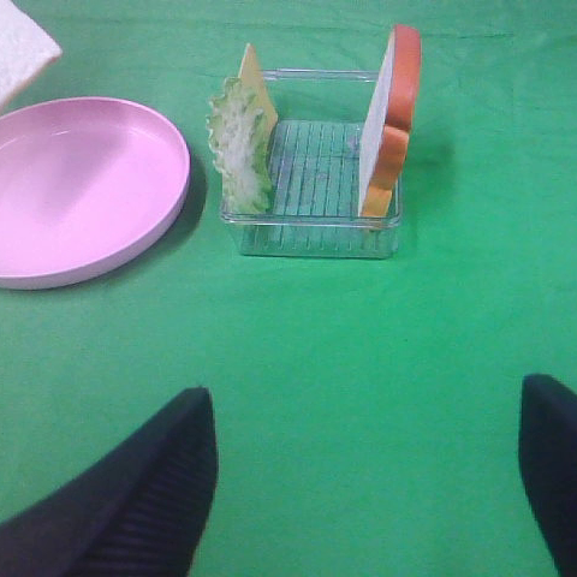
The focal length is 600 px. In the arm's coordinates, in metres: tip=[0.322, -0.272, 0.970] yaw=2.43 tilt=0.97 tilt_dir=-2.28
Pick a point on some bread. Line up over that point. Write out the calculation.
Bread: at (387, 126)
Where the gripper would land: below the picture
Gap right in the picture ≈ 0.024 m
Gap up in the picture ≈ 0.269 m
Picture right, in the arm's axes = (cos(yaw), sin(yaw)) = (cos(2.43), sin(2.43)) = (-0.757, 0.653)
Picture up, in the arm's axes = (-sin(yaw), cos(yaw)) = (-0.653, -0.757)
Move = gap right × picture right + gap up × picture up = 0.024 × (-0.757, 0.653) + 0.269 × (-0.653, -0.757) = (-0.194, -0.188) m
Target = tip + move = (0.322, -0.272) + (-0.194, -0.188) = (0.128, -0.460) m
Length of the move = √((-0.194)² + (-0.188)²) = 0.270 m
Lined up before the move (within 0.02 m)? 0.270 ≥ 0.02, so no
